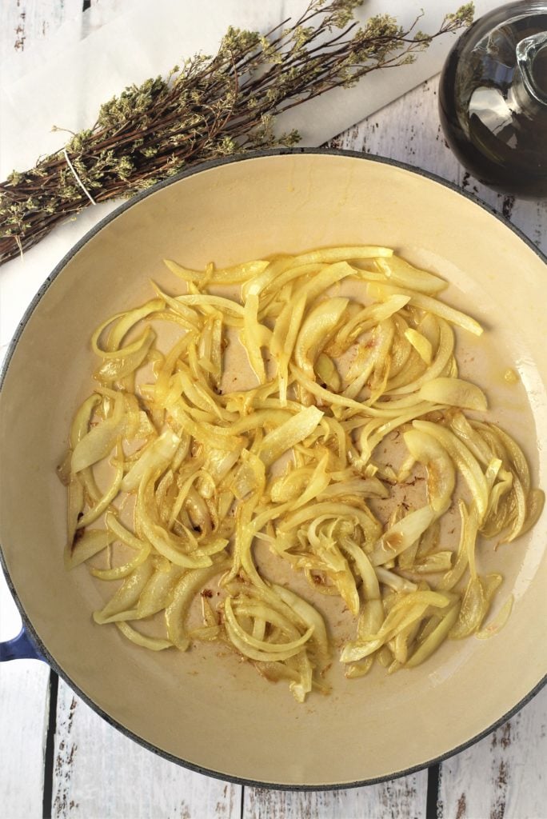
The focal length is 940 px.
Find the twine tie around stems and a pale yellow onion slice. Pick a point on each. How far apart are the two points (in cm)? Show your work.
Twine tie around stems: pixel (77, 177), depth ≈ 49.1 cm
Pale yellow onion slice: pixel (428, 306), depth ≈ 51.0 cm
Gap across the image ≈ 19.7 cm
Depth gap = 51.0 - 49.1 = 1.9 cm
Total distance = √(gap across the image² + depth gap²) = √(19.7² + 1.9²) = 19.8 cm
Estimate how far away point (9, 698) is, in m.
0.55
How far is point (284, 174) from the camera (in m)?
0.50
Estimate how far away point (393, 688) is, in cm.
51.7
